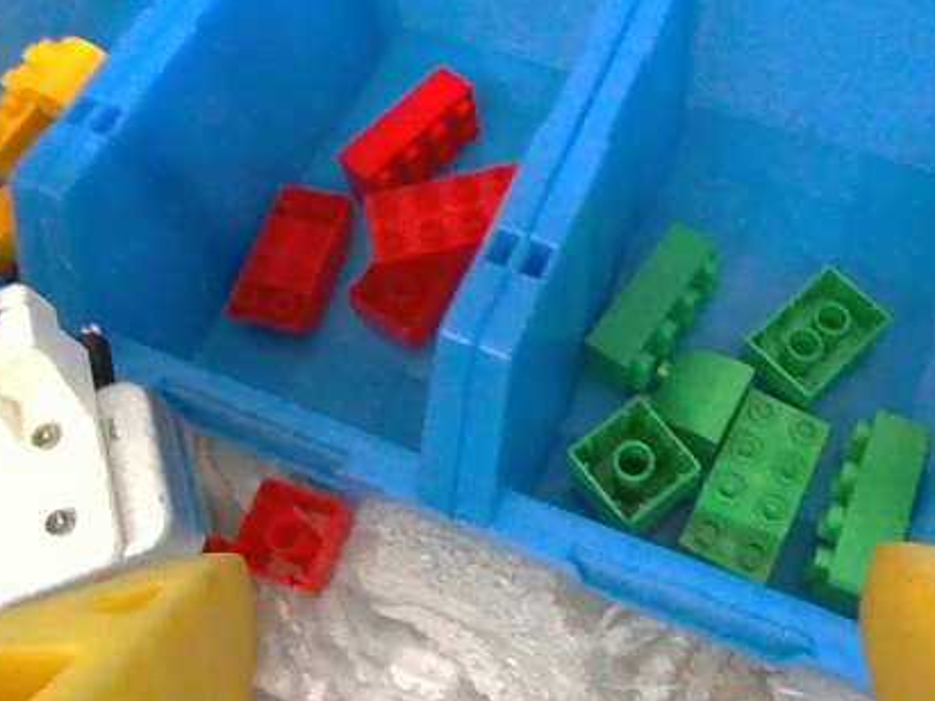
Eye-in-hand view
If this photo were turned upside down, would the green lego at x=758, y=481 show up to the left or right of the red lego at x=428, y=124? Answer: left
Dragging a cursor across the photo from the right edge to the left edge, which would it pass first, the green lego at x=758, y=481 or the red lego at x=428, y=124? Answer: the green lego
